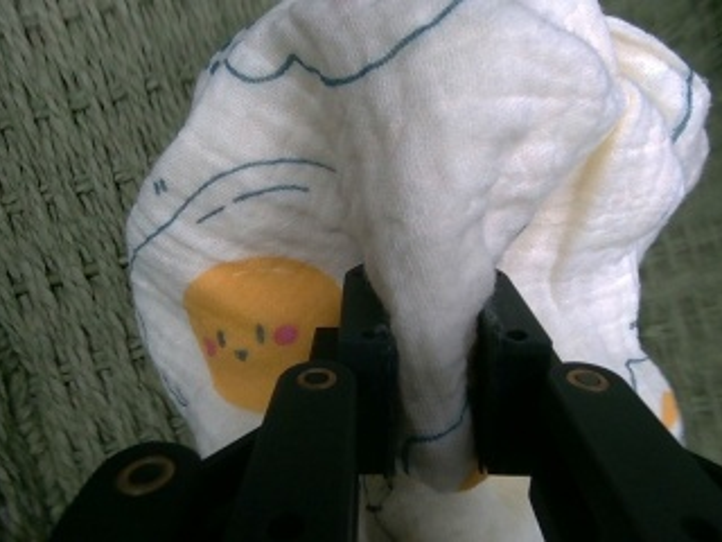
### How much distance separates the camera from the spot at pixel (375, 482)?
3.5 inches

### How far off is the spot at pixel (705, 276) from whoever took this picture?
6.4 inches

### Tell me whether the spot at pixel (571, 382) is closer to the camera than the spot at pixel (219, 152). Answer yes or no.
yes

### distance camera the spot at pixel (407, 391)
3.3 inches

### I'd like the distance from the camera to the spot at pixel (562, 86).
3.3 inches

